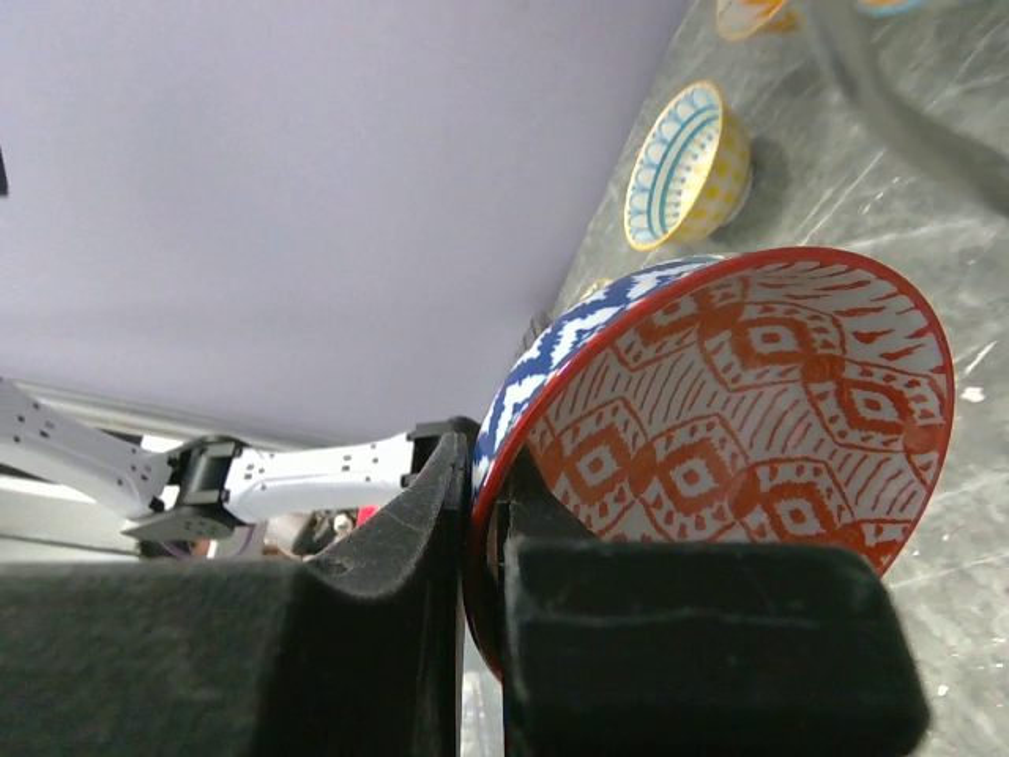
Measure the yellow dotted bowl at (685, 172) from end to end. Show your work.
Real span: about 10.1 cm
Endpoints: (670, 242), (720, 92)
Apparent span = sqrt((720 - 670)^2 + (242 - 92)^2) = 158 px
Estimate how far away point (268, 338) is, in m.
0.818
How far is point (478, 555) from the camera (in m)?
0.082
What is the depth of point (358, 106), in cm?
67.0
